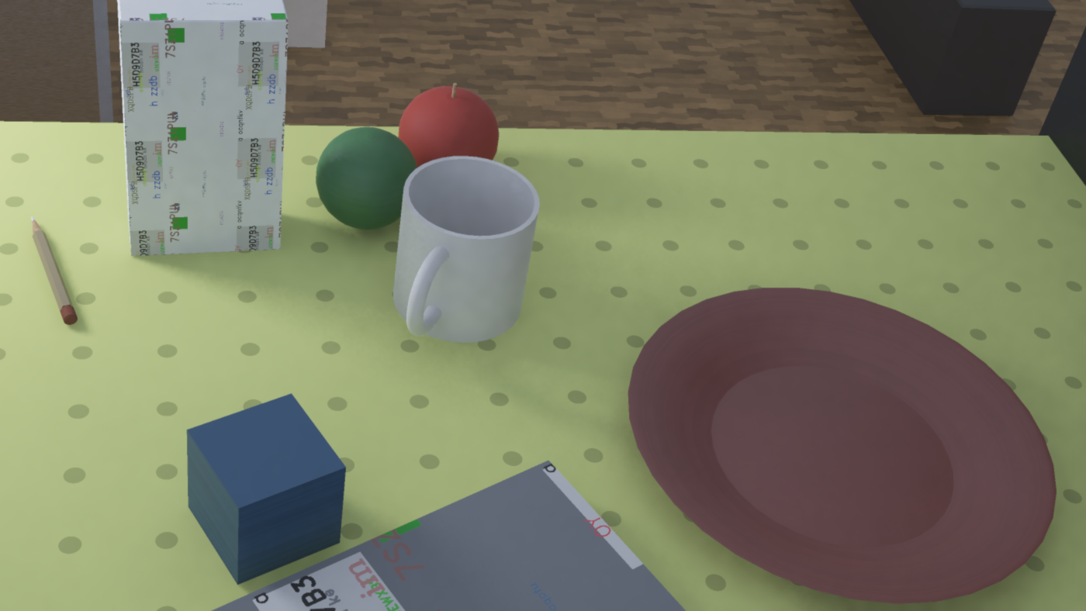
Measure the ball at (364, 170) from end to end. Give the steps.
Physical size ≈ 6.4 cm
Edge pixels: (347, 224), (379, 129)
Size in pixels = √((379 - 347)² + (224 - 129)²) = 100 px
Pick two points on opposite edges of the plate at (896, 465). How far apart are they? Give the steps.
Physical size ≈ 25.1 cm
Edge pixels: (633, 366), (1050, 523)
Size in pixels = √((1050 - 633)² + (523 - 366)²) = 446 px
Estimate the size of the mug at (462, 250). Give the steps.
Physical size ≈ 11.5 cm
Edge pixels: (448, 340), (477, 158)
Size in pixels = √((477 - 448)² + (340 - 158)²) = 184 px
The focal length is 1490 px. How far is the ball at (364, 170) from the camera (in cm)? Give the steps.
Distance from the camera = focal length · physical size / size in pixels = 1490 · 6.4 / 100 = 95.4 cm
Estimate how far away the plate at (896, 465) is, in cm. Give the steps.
Distance from the camera = focal length · physical size / size in pixels = 1490 · 25.1 / 446 = 83.9 cm
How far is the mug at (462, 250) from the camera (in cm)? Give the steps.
Distance from the camera = focal length · physical size / size in pixels = 1490 · 11.5 / 184 = 93.1 cm
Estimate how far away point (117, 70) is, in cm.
260.9
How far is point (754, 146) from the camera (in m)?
1.126
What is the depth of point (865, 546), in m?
0.829
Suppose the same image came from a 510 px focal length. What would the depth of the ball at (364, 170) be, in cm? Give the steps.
Distance from the camera = focal length · physical size / size in pixels = 510 · 6.4 / 100 = 32.6 cm
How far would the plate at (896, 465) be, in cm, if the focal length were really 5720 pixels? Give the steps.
Distance from the camera = focal length · physical size / size in pixels = 5720 · 25.1 / 446 = 321.9 cm
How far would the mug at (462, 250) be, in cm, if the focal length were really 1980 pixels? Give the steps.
Distance from the camera = focal length · physical size / size in pixels = 1980 · 11.5 / 184 = 123.8 cm
